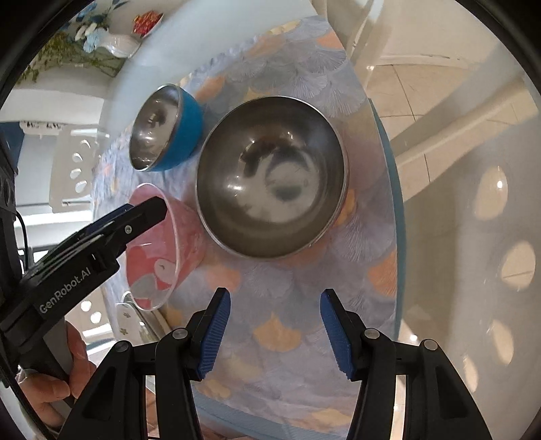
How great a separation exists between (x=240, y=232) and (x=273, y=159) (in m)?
0.065

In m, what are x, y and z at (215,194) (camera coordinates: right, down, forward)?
(-0.047, -0.037, 0.164)

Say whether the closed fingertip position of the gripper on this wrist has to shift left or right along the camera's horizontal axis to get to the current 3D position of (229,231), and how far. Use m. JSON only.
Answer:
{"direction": "left", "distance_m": 0.034}

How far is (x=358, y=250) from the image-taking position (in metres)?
0.169

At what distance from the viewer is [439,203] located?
181mm

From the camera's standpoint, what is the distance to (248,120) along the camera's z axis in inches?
5.58

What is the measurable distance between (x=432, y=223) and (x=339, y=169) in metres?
0.166

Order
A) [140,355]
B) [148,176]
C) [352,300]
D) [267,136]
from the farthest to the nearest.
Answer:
[148,176], [352,300], [267,136], [140,355]

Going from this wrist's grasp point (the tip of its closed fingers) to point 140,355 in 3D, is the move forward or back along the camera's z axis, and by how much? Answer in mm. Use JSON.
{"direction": "back", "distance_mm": 67}

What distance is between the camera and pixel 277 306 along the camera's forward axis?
0.210 meters

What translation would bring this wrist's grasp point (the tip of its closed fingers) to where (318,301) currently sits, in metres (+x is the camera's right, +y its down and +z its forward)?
(0.043, 0.022, 0.060)

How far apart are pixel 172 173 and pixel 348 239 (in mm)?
248

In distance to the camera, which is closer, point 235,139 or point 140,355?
point 140,355

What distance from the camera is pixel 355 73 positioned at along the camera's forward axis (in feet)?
0.493

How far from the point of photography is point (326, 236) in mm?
180

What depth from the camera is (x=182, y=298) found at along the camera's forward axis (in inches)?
11.00

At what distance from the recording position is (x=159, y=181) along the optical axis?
11.02 inches

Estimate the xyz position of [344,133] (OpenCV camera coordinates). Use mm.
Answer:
(65, -95, 163)

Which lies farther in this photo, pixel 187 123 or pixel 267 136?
pixel 187 123

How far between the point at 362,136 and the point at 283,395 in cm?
31.0

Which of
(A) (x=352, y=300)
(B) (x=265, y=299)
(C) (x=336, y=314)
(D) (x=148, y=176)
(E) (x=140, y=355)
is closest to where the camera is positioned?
(E) (x=140, y=355)

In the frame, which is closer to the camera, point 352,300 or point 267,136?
point 267,136

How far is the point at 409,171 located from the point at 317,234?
18.4 centimetres

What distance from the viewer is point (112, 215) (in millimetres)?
141

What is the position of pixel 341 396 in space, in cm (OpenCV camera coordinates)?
(8.2, 18.5, 18.5)

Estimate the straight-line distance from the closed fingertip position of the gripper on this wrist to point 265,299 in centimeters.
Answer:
9.0

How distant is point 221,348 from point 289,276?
0.506 feet
